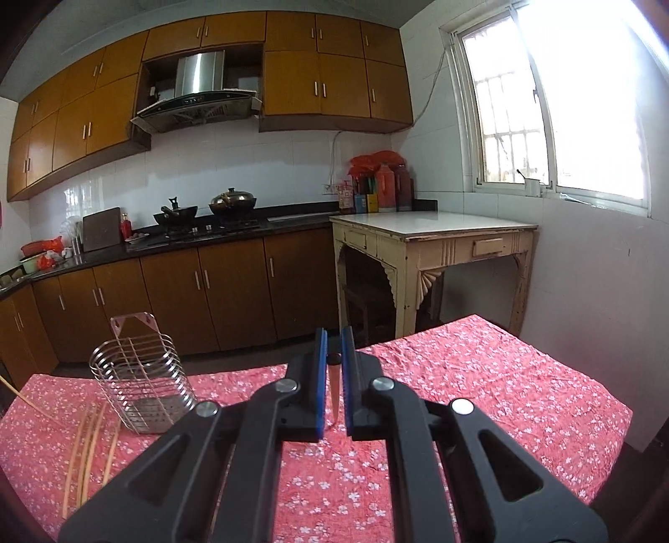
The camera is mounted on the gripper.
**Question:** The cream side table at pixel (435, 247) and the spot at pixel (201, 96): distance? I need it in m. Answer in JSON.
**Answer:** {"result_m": 1.460}

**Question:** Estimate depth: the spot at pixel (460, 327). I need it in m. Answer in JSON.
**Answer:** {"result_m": 0.525}

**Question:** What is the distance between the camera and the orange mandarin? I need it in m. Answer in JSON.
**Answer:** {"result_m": null}

